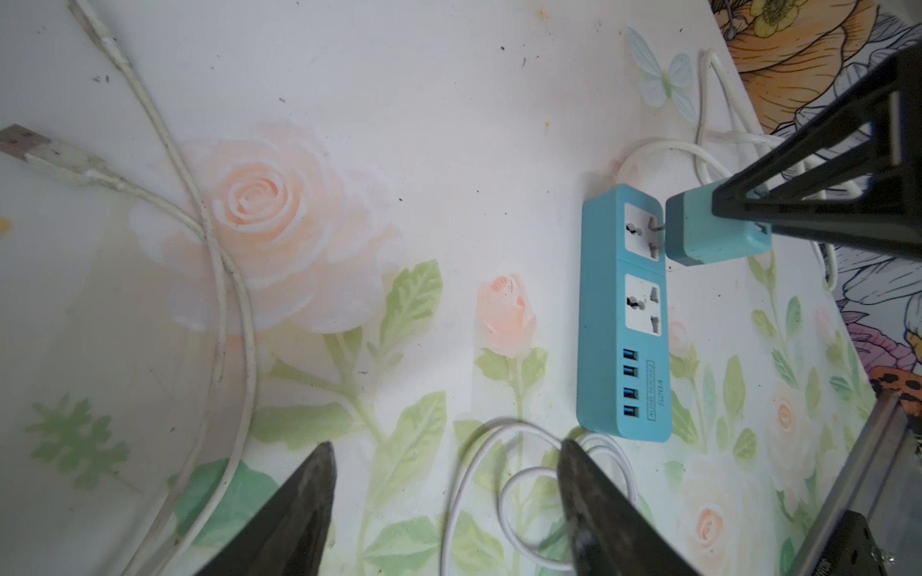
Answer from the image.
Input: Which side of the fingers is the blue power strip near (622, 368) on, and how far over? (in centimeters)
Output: right 10.5 cm
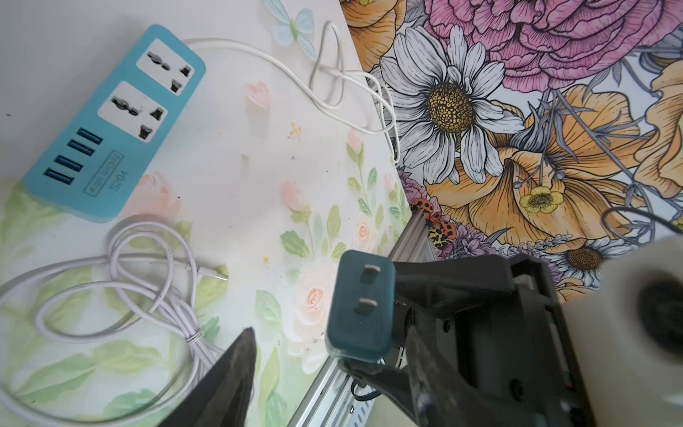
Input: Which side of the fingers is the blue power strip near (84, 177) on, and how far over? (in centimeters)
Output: left 17.3 cm
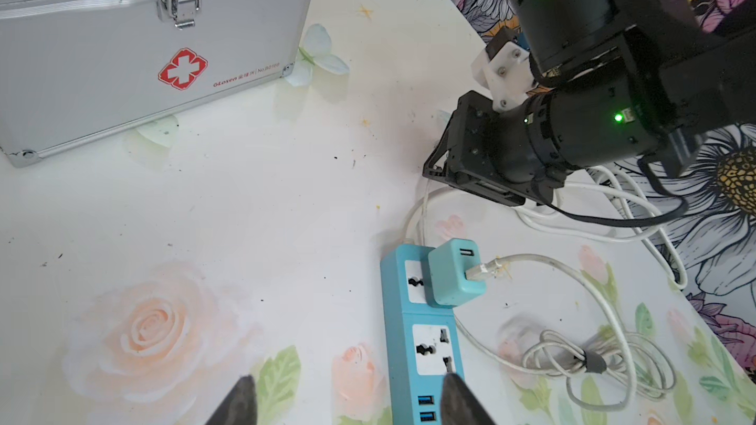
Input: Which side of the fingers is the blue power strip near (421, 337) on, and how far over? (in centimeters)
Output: right 5.4 cm
